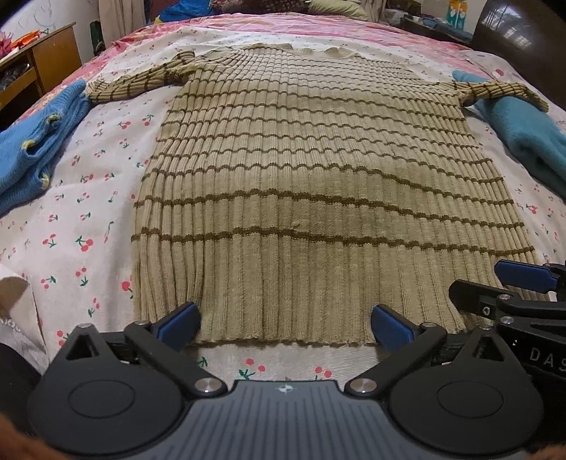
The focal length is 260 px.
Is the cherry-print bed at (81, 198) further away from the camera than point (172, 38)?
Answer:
No
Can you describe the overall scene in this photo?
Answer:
A ribbed, striped knit sweater lies spread out on a bed covered with a pale sheet printed with small red motifs. Other bits of blue fabric lie to either side, and black gripper parts show along the bottom and right edges.
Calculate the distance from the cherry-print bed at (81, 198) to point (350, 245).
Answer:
Approximately 232 mm
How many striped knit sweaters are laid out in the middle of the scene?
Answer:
There is one striped knit sweater.
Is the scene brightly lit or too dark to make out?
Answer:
Brightly lit
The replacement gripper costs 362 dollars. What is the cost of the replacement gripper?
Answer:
362 dollars
